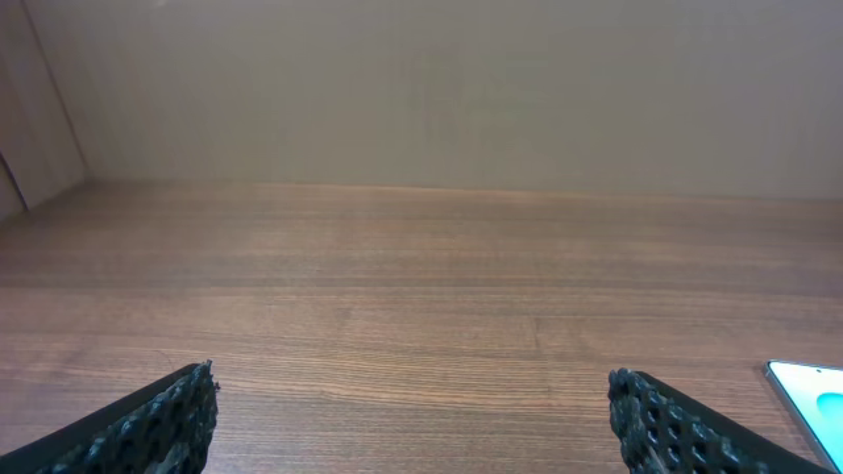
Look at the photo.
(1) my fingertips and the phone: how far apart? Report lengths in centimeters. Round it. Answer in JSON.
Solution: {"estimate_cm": 36}
